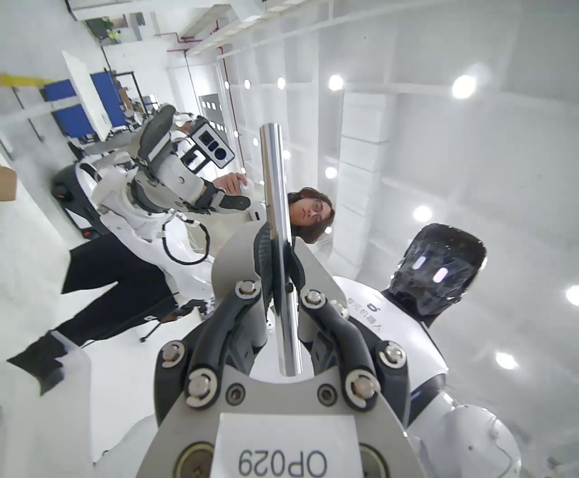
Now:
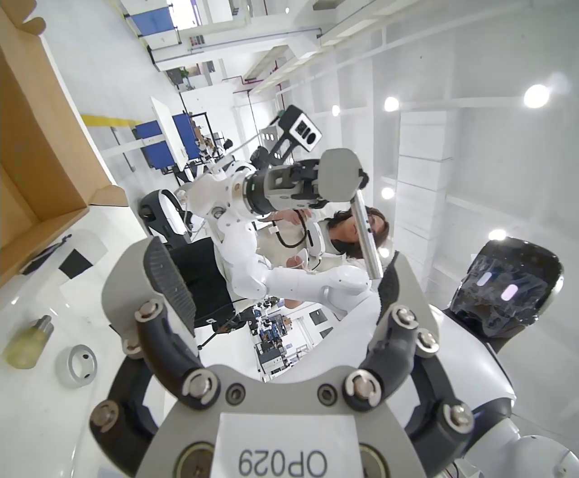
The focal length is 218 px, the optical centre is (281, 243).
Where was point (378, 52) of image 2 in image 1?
[325, 26]
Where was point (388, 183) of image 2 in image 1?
[331, 162]
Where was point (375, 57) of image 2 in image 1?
[321, 31]
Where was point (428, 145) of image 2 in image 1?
[368, 127]
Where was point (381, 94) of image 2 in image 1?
[326, 71]
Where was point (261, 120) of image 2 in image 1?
[200, 85]
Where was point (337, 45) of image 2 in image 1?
[283, 13]
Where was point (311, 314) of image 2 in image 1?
hidden
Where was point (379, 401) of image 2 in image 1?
on the gripper
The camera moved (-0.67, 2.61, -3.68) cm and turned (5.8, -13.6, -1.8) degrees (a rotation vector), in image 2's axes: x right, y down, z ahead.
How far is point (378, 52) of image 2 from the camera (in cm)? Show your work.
In image 1: (325, 26)
Lens distortion: too large to triangulate
Depth: about 355.5 cm
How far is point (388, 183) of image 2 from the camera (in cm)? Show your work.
In image 1: (331, 162)
Lens distortion: small
Corrected for the turn = (331, 162) rotated by (-5.8, 13.6, 1.8) degrees = (389, 183)
Disparity in x = 389 - 388 = 1 px, too small to triangulate
Depth: about 441.7 cm
